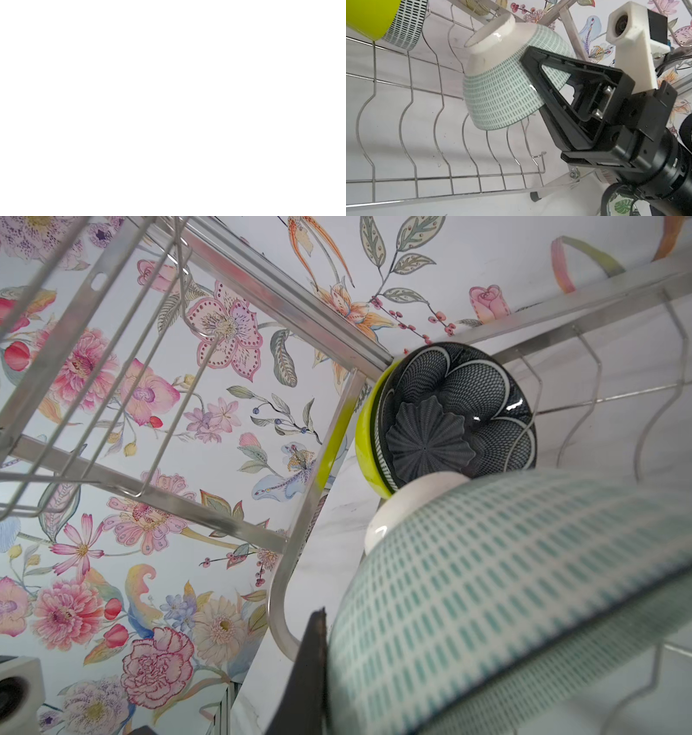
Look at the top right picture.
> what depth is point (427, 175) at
approximately 30.5cm
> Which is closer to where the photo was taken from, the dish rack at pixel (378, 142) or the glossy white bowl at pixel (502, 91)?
the glossy white bowl
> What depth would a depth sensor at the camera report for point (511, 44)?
approximately 22.1cm
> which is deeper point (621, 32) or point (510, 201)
point (510, 201)
